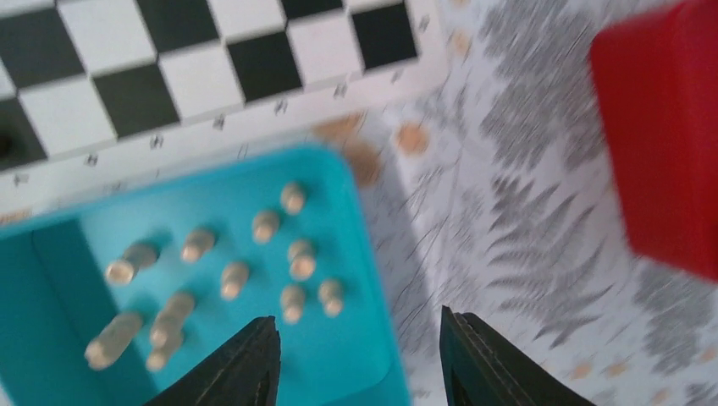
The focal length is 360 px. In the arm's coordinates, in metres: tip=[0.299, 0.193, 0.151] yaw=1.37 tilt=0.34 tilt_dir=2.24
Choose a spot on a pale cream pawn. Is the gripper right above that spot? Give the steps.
Pale cream pawn: at (108, 346)
Spot straight below the gripper: (320, 219)
Offset right in the image ~ -0.119 m
Offset up in the image ~ -0.056 m
Image right, in the arm's axes = (cos(yaw), sin(yaw)) = (cos(1.37), sin(1.37)) = (0.199, 0.980)
Image up, in the arm's axes = (-sin(yaw), cos(yaw)) = (-0.980, 0.199)
Move = offset right * image right + offset up * image up = -0.119 * (0.199, 0.980) + (-0.056) * (-0.980, 0.199) = (0.031, -0.128) m
Goal = tip + move = (0.299, 0.193) + (0.031, -0.128) = (0.330, 0.065) m
Distance to move = sqrt(0.031**2 + (-0.128)**2) = 0.132 m
Lined up (within 0.02 m)? 0.132 >= 0.02, so no
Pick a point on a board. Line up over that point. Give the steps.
Board: at (148, 82)
Spot straight below the gripper: (320, 219)
Offset right in the image ~ -0.094 m
Offset up in the image ~ 0.084 m
Image right, in the arm's axes = (cos(yaw), sin(yaw)) = (cos(1.37), sin(1.37)) = (0.199, 0.980)
Image up, in the arm's axes = (-sin(yaw), cos(yaw)) = (-0.980, 0.199)
Move = offset right * image right + offset up * image up = -0.094 * (0.199, 0.980) + 0.084 * (-0.980, 0.199) = (-0.101, -0.075) m
Goal = tip + move = (0.299, 0.193) + (-0.101, -0.075) = (0.198, 0.118) m
Distance to move = sqrt((-0.101)**2 + (-0.075)**2) = 0.126 m
Lined up before moving (within 0.02 m)? 0.126 >= 0.02, so no
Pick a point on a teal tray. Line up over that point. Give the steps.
Teal tray: at (61, 302)
Spot straight below the gripper: (320, 219)
Offset right in the image ~ -0.157 m
Offset up in the image ~ -0.042 m
Image right, in the arm's axes = (cos(yaw), sin(yaw)) = (cos(1.37), sin(1.37)) = (0.199, 0.980)
Image up, in the arm's axes = (-sin(yaw), cos(yaw)) = (-0.980, 0.199)
Move = offset right * image right + offset up * image up = -0.157 * (0.199, 0.980) + (-0.042) * (-0.980, 0.199) = (0.010, -0.162) m
Goal = tip + move = (0.299, 0.193) + (0.010, -0.162) = (0.309, 0.031) m
Distance to move = sqrt(0.010**2 + (-0.162)**2) = 0.162 m
Lined up before moving (within 0.02 m)? 0.162 >= 0.02, so no
